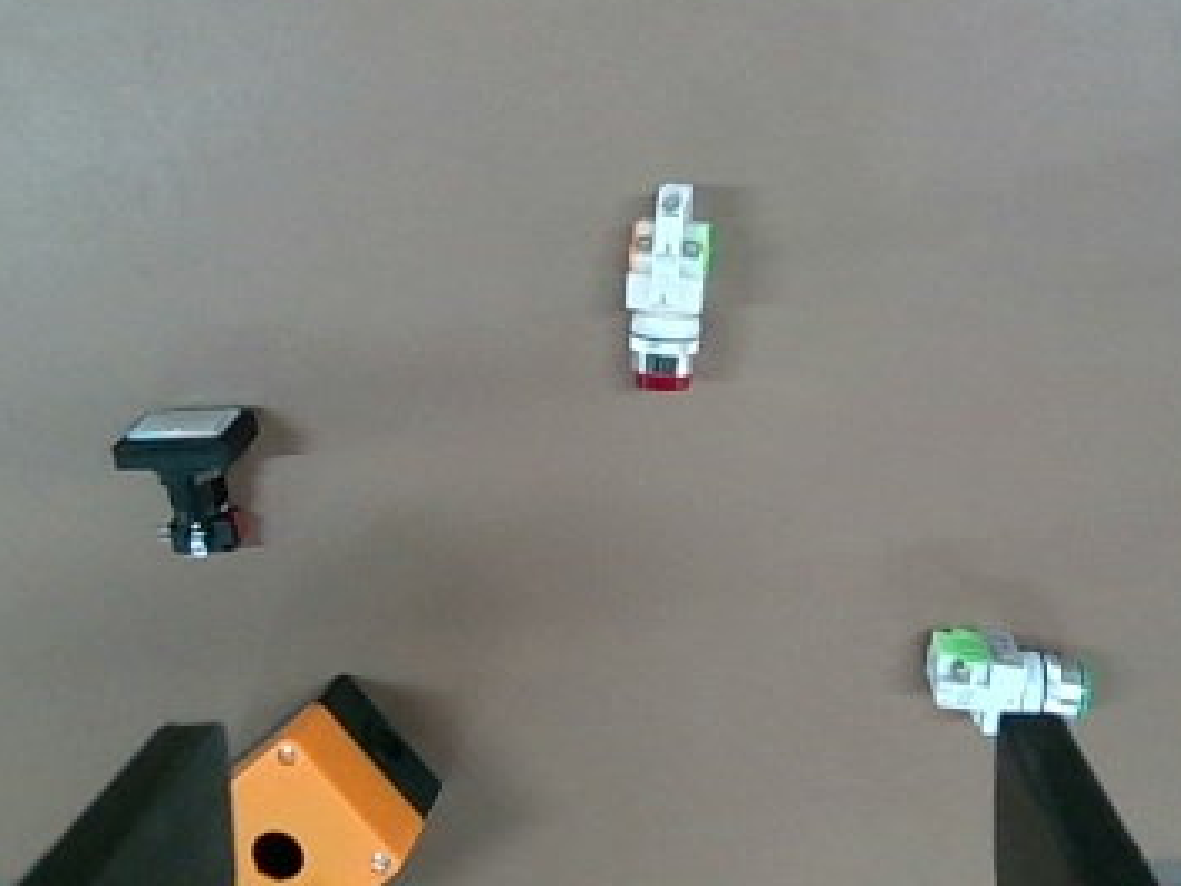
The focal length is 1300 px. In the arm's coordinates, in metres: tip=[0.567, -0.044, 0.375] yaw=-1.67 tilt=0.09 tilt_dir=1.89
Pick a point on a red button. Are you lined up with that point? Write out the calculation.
Red button: at (664, 292)
Spot straight below the gripper: (750, 295)
Offset right in the image ≈ -0.032 m
Offset up in the image ≈ 0.007 m
Image right, in the arm's axes = (cos(yaw), sin(yaw)) = (cos(-1.67), sin(-1.67)) = (-0.099, -0.995)
Image up, in the arm's axes = (-sin(yaw), cos(yaw)) = (0.995, -0.099)
Move = offset right × image right + offset up × image up = -0.032 × (-0.099, -0.995) + 0.007 × (0.995, -0.099) = (0.010, 0.031) m
Target = tip + move = (0.567, -0.044) + (0.010, 0.031) = (0.577, -0.013) m
Distance to move = √(0.010² + 0.031²) = 0.033 m
Lined up (within 0.02 m)? 0.033 ≥ 0.02, so no
